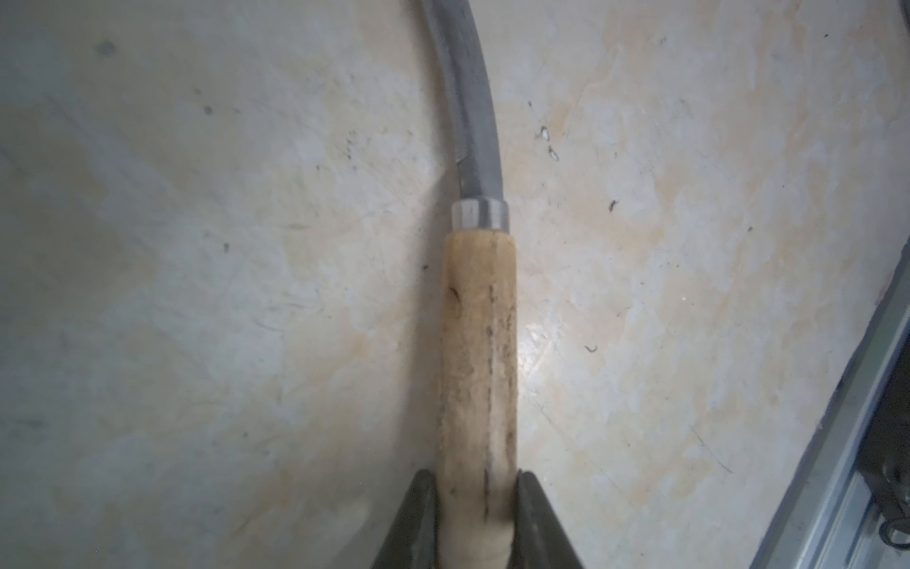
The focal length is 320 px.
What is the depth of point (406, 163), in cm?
9.0
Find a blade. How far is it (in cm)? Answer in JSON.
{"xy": [450, 18], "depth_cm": 8.6}
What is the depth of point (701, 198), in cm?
13.7
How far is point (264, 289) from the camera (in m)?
0.08
